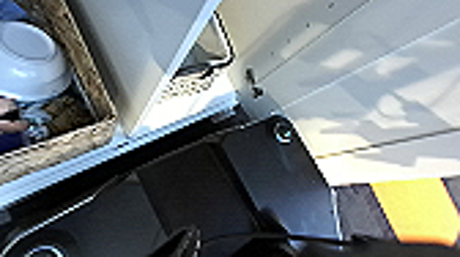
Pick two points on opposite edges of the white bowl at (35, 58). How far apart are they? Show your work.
True size: about 14.7 cm
Edges: (35, 28), (35, 99)
Size in the image = 99 - 28 = 71 px
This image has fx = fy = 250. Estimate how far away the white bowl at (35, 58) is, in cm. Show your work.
Depth = focal length * true size / size in the image = 250 * 14.7 / 71 = 51.8 cm
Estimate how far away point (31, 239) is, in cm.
36.6
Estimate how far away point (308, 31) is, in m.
0.577
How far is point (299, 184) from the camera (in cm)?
61.9
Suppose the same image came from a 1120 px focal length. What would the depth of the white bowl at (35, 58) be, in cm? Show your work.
Depth = focal length * true size / size in the image = 1120 * 14.7 / 71 = 231.9 cm
